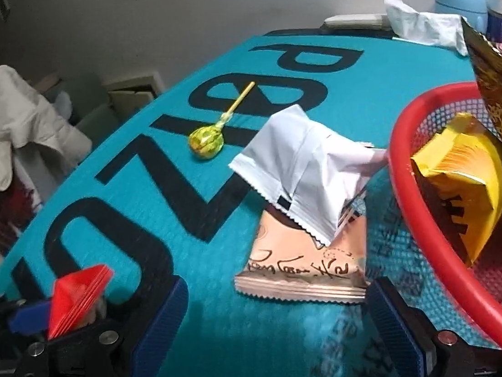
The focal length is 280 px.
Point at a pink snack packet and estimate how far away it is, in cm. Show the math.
Location: (307, 266)
Edges: (249, 254), (364, 260)
Span in the image = √((364 - 249)² + (260 - 254)²) = 115 px
Actual span ≈ 5.7 cm
Distance from the camera = focal length · actual span / span in the image = 280 · 5.7 / 115 = 13.9 cm
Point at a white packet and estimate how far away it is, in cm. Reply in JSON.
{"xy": [307, 166], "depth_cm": 13.2}
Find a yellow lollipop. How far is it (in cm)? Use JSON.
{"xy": [207, 138], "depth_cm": 21.1}
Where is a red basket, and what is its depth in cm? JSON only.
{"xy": [467, 302], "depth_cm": 6.9}
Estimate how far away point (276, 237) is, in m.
0.141
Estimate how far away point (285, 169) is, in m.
0.140
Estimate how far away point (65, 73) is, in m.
1.003
